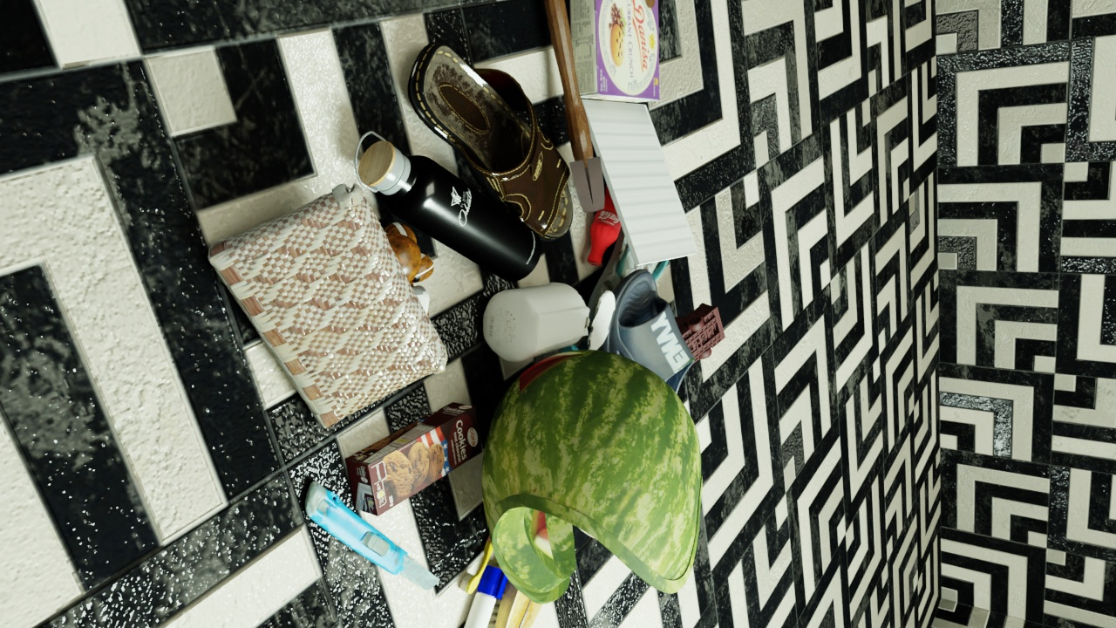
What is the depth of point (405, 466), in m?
0.753
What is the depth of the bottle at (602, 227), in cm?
99.7
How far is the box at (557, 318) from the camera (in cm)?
88.5
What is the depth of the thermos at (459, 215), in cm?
75.5
